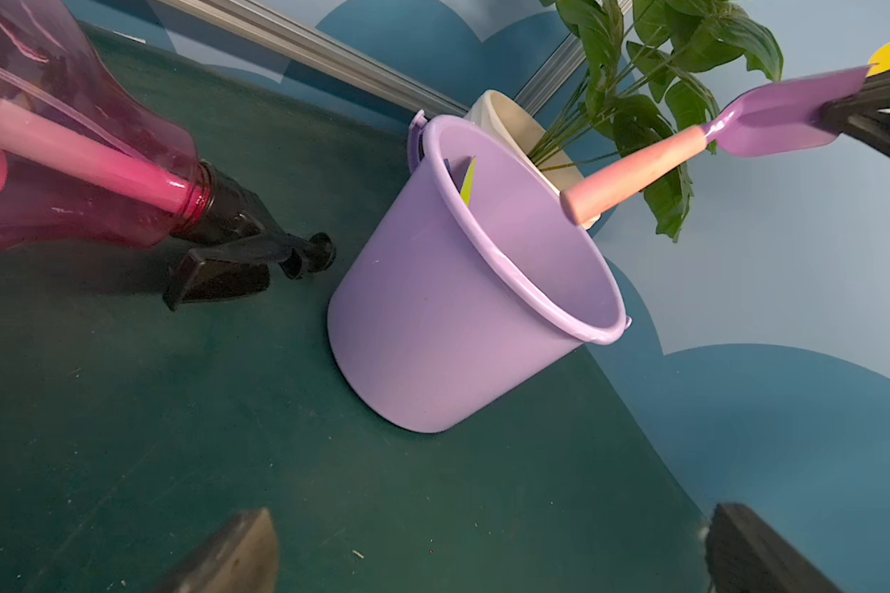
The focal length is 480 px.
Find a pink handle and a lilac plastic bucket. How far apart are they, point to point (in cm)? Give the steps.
Pink handle: at (623, 178), depth ≈ 28.7 cm
Lilac plastic bucket: at (475, 290), depth ≈ 29.7 cm
Gap across the image ≈ 11.0 cm
Depth gap = 29.7 − 28.7 = 1.0 cm
Distance = √(gap across the image² + depth gap²) = √(11.0² + 1.0²) = 11.0 cm
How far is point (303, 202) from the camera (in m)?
0.462
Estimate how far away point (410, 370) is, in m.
0.342
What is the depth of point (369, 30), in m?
0.599
